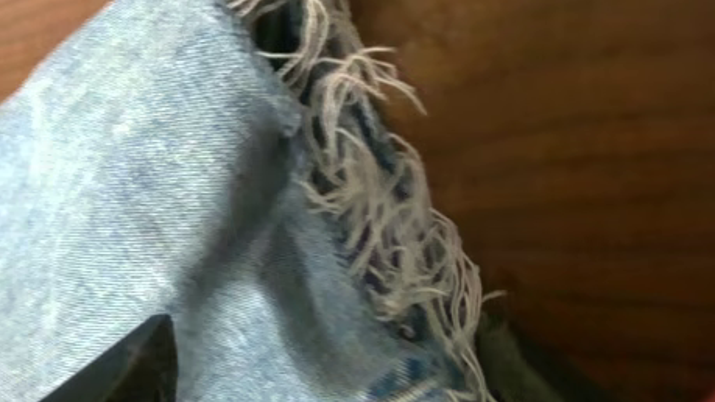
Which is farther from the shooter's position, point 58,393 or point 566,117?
point 566,117

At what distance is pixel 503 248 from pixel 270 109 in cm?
5.4

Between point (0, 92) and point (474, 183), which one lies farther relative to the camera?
point (0, 92)

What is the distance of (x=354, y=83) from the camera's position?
103 mm

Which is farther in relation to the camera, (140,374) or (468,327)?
(468,327)

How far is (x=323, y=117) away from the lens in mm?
104

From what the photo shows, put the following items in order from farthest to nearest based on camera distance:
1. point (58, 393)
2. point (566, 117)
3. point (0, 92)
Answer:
1. point (0, 92)
2. point (566, 117)
3. point (58, 393)

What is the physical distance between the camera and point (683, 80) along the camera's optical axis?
0.274 feet

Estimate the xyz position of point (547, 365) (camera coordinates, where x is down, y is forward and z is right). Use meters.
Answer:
(0.023, 0.074, 0.027)

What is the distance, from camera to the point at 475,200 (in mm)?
99

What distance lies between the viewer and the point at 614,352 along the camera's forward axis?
0.091 m

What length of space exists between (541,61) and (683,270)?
42 mm

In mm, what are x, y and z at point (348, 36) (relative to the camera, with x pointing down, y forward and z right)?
(-35, 104, -2)

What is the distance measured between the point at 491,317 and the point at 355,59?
2.25 inches

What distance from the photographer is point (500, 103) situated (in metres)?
0.096

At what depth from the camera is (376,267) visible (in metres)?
0.101

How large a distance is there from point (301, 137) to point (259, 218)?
0.070 ft

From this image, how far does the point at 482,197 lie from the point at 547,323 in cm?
2.5

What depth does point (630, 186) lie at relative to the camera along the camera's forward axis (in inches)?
3.46

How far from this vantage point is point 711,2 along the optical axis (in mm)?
81

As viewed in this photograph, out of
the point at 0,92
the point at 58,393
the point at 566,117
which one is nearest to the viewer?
the point at 58,393

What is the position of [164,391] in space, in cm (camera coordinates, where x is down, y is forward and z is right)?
(3.3, 8.8, -3.4)
